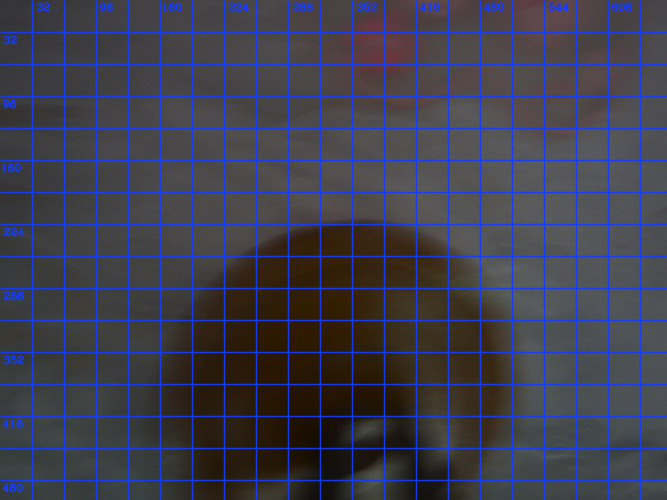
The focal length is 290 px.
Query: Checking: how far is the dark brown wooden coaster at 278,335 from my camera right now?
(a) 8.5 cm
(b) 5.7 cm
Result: (a)
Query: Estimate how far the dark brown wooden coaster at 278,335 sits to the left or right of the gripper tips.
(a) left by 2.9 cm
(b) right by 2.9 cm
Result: (a)
